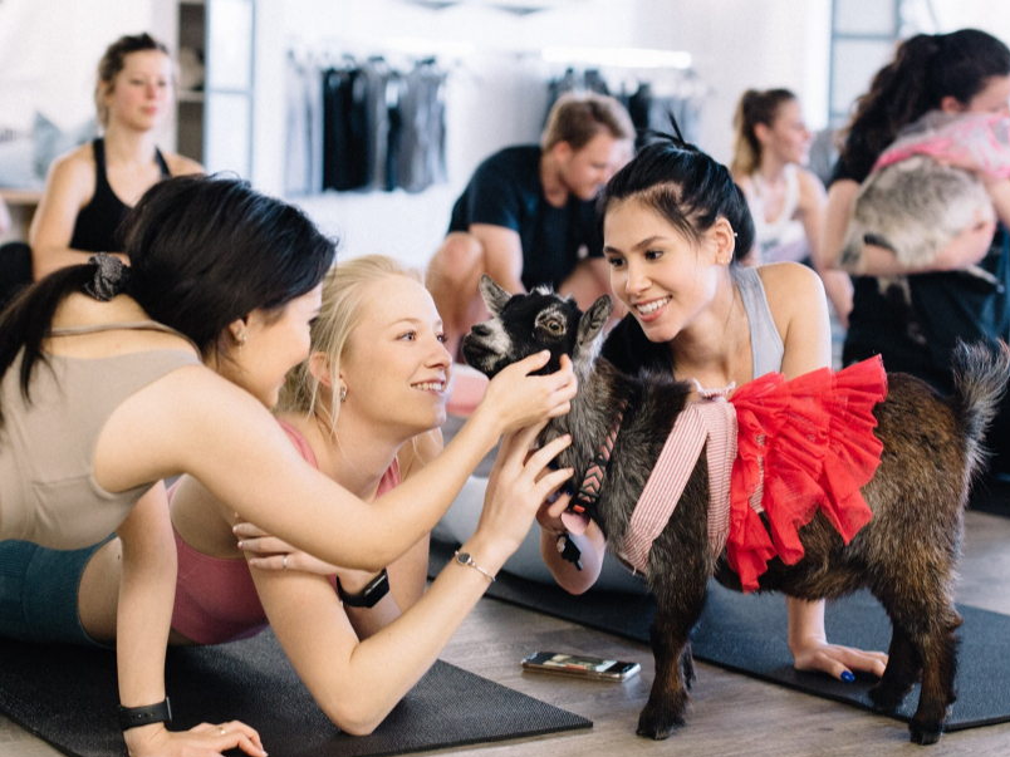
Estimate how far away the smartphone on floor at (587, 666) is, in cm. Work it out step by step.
Opposite edges: (523, 659), (636, 673)
True span ≈ 21.1 cm
Apparent span = √((636 - 523)² + (673 - 659)²) = 114 px
Focal length ≈ 1340 px
Distance = focal length × true span / apparent span = 1340 × 21.1 / 114 = 248.0 cm
